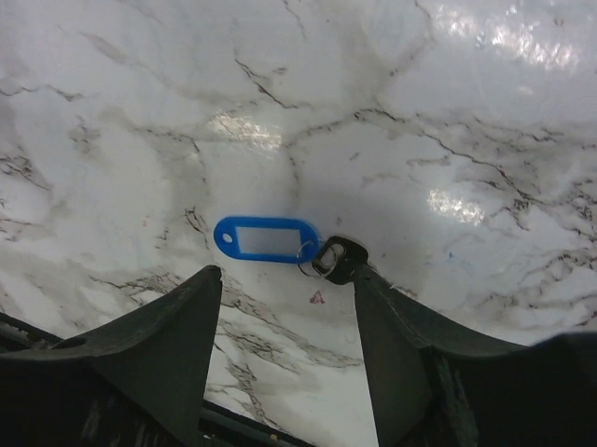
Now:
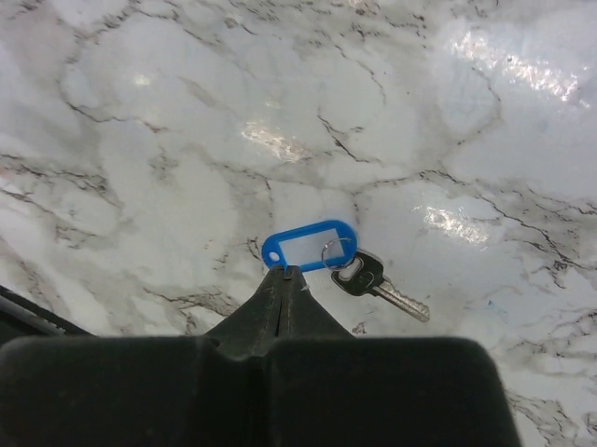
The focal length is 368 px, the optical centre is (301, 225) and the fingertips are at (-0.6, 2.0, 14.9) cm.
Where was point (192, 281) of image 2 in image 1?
[137, 263]
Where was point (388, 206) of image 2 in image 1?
[326, 155]
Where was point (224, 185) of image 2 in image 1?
[151, 153]
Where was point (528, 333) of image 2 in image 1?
[496, 285]
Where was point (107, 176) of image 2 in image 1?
[30, 156]
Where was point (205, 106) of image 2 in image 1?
[115, 63]
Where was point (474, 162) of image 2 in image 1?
[411, 94]
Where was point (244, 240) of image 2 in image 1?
[181, 212]
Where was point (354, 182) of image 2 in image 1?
[285, 132]
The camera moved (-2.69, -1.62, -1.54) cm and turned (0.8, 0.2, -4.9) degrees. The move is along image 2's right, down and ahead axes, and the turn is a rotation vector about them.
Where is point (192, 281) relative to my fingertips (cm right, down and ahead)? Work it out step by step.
Same point in image 1: (137, 263)
Lens distortion: small
Without the rotation = (137, 263) rotated by (-0.8, -0.2, 4.9) degrees = (132, 254)
Disparity in x = 132 - 192 = -60 px
Pixels from centre = 132 - 301 = -169 px
Depth = (focal length * move right - pixels from centre * move ahead) / disparity = (368 * (-2.69) - (-169) * (-1.54)) / (-60) = (-989.92 - 260.26) / (-60) = -1250.18 / (-60) = 20.8 cm
Right of the camera = (x - centre x) * depth / focal length = (192 - 301) * 20.8 / 368 = -6.2 cm
Down from the camera = (y - centre y) * depth / focal length = (281 - 225) * 20.8 / 368 = 3.2 cm
Offset = (right, down, depth) - fingertips = (-6.2, 3.2, 20.8) - (-0.6, 2.0, 14.9) = (-5.6, 1.2, 5.9) cm
Between the fingers? no
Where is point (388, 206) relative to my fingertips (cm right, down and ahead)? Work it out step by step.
Same point in image 1: (326, 155)
Lens distortion: small
Without the rotation = (326, 155) rotated by (-0.8, -0.2, 4.9) degrees = (330, 163)
Disparity in x = 330 - 388 = -58 px
Pixels from centre = 330 - 301 = 29 px
Depth = (focal length * move right - pixels from centre * move ahead) / disparity = (368 * (-2.69) - 29 * (-1.54)) / (-58) = (-989.92 - (-44.66)) / (-58) = -945.26 / (-58) = 16.3 cm
Right of the camera = (x - centre x) * depth / focal length = (388 - 301) * 16.3 / 368 = 3.9 cm
Down from the camera = (y - centre y) * depth / focal length = (206 - 225) * 16.3 / 368 = -0.8 cm
Offset = (right, down, depth) - fingertips = (3.9, -0.8, 16.3) - (-0.6, 2.0, 14.9) = (4.5, -2.8, 1.4) cm
Between the fingers? no
